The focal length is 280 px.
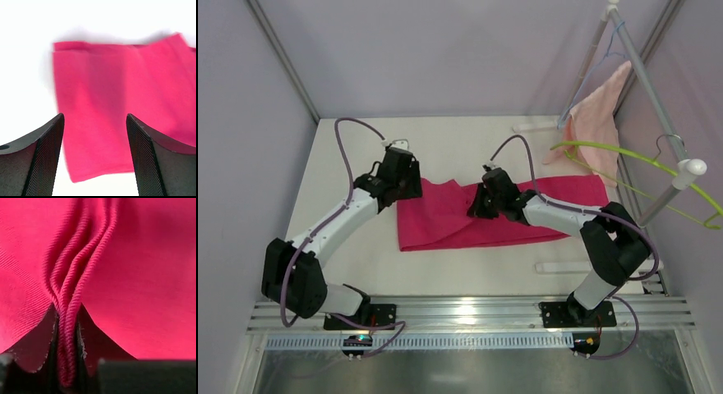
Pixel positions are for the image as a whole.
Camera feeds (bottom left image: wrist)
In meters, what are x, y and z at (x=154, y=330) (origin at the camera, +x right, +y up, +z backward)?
(0.035, -0.022, -0.178)

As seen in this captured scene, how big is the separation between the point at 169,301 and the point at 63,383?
9.6 cm

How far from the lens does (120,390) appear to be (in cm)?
3.6

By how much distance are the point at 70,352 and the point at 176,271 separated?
0.292ft

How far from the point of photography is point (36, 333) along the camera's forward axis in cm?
10.2

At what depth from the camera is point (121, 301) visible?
0.171 metres

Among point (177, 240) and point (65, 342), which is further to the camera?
point (177, 240)

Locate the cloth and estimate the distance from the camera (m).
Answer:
[75,259], 0.139 m

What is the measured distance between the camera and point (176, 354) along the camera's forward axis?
0.183 m

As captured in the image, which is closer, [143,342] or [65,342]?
[65,342]

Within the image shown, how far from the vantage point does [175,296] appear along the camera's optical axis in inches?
6.73

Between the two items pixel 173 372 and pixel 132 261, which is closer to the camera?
pixel 173 372

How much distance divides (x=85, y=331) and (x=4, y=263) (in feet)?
0.262

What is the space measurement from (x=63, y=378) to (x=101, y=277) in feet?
0.258

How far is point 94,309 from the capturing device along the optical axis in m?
0.170

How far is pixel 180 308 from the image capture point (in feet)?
0.567

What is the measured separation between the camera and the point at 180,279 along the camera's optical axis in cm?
16.6

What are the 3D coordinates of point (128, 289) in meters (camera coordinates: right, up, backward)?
(0.018, 0.004, -0.169)
